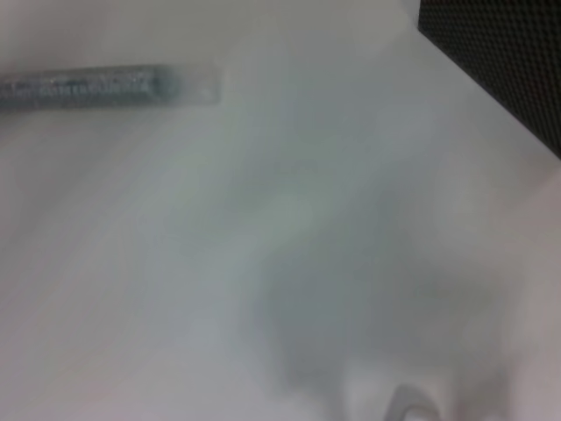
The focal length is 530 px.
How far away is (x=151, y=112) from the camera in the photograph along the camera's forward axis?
21.4 centimetres

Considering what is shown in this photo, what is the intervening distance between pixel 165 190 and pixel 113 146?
1.14 inches

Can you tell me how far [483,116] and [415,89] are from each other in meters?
0.026

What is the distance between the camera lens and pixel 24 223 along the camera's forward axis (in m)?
0.227

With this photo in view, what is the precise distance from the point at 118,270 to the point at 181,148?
0.185 feet

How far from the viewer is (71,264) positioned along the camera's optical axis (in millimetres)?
223

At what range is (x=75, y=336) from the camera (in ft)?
0.731

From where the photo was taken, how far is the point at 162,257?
215 mm

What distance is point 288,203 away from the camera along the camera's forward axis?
0.669ft

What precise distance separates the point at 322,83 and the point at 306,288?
7.8 centimetres

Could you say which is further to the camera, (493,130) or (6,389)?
(6,389)

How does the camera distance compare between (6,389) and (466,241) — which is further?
(6,389)

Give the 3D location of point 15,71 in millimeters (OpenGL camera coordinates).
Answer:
(-114, 59, -225)

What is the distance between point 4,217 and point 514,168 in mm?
205

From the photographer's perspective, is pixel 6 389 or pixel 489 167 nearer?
pixel 489 167

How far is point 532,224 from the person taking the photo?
0.613 feet

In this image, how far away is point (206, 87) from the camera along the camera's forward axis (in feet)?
0.688

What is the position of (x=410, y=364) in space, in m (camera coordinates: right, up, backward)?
(0.046, -0.056, -0.196)

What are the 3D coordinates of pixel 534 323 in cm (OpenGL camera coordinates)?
(8.7, -3.9, -18.8)

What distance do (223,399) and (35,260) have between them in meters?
0.098

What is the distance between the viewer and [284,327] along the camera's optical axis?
20.5 cm
